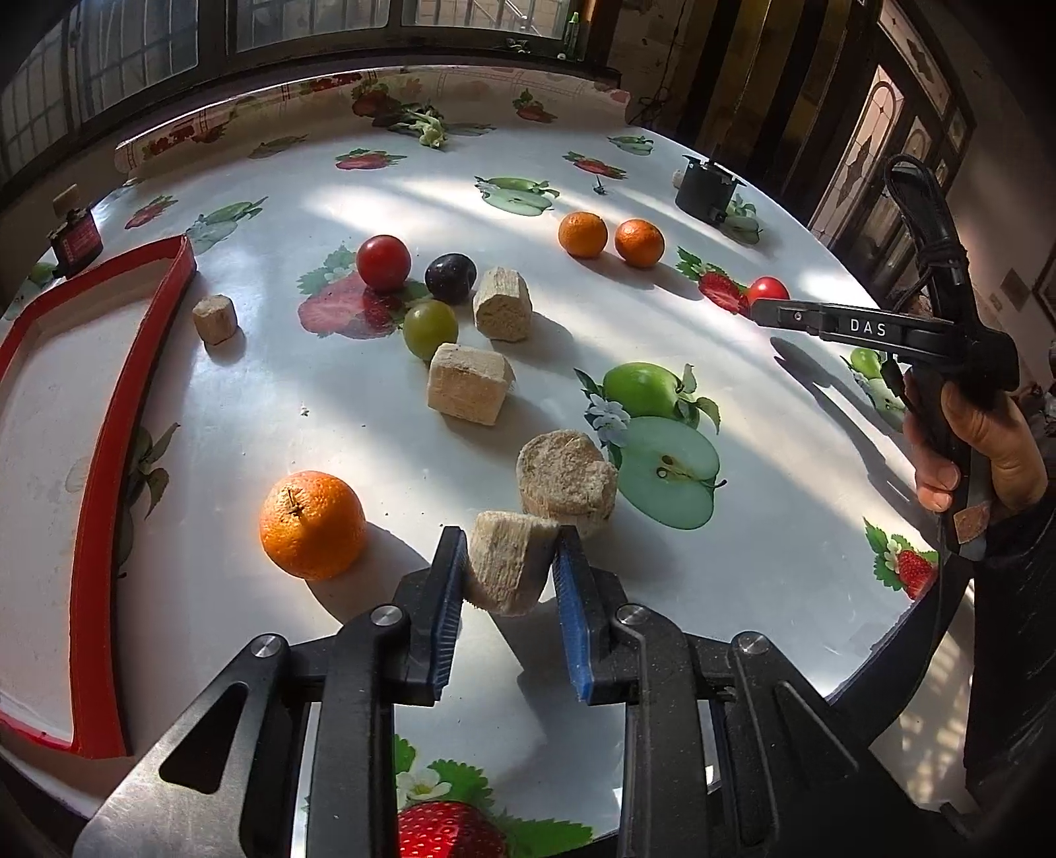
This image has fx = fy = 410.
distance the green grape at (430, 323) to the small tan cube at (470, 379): 1.6 inches
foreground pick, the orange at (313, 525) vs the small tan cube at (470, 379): the orange
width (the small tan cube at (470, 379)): 1.2 inches
